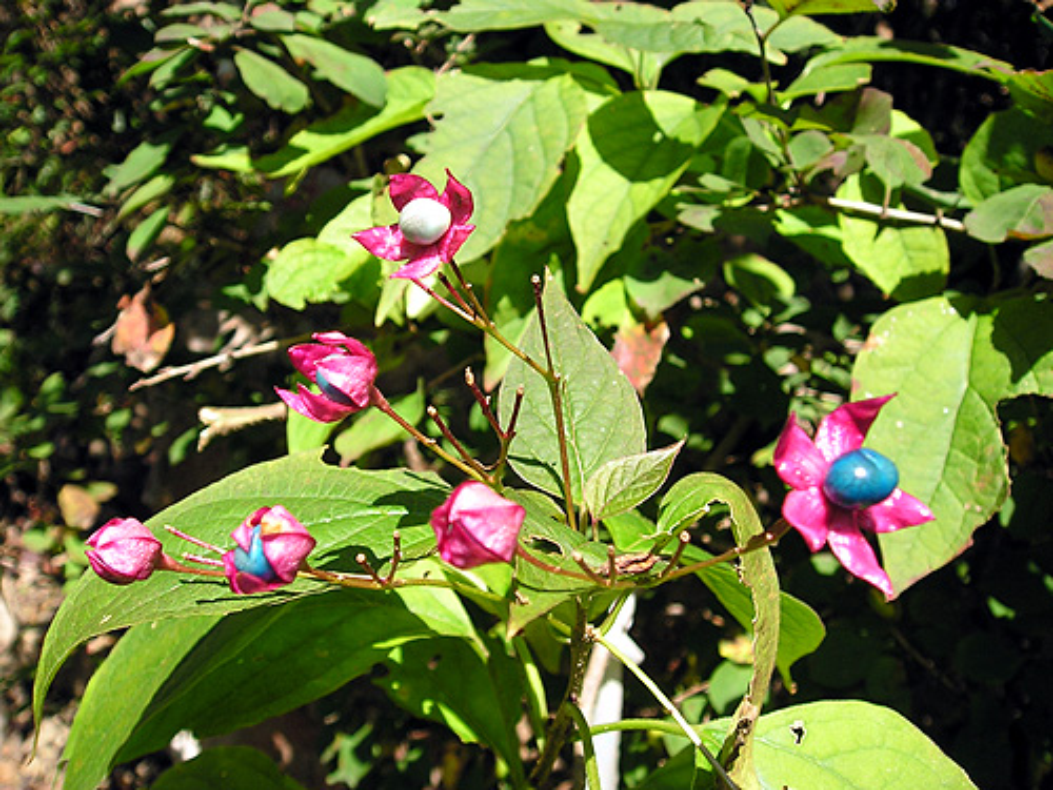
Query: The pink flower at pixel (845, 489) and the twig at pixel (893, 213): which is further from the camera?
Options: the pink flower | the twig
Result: the twig
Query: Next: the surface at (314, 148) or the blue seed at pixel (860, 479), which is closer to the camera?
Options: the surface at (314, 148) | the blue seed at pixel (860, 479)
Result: the blue seed at pixel (860, 479)
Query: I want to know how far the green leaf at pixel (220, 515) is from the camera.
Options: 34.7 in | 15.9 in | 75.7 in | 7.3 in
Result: 7.3 in
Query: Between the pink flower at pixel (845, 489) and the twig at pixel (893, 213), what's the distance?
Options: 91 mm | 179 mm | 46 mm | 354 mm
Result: 91 mm
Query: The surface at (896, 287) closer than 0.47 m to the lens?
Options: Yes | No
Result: Yes
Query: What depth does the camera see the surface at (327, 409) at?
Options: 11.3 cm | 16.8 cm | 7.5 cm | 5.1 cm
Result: 16.8 cm
